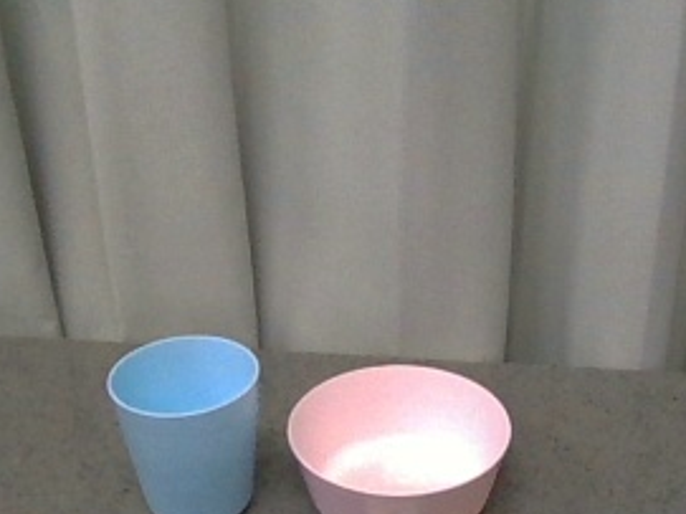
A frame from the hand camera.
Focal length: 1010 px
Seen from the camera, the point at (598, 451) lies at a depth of five hundred eighty-nine millimetres.
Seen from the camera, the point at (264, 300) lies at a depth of seven hundred ten millimetres.
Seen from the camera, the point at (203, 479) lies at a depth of five hundred twelve millimetres.
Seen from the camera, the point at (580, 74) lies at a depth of six hundred fifteen millimetres.
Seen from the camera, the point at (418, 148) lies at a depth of six hundred sixteen millimetres.
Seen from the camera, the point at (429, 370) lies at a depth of five hundred ninety-six millimetres.
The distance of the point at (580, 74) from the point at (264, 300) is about two hundred sixty millimetres.
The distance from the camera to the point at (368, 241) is six hundred sixty-one millimetres.
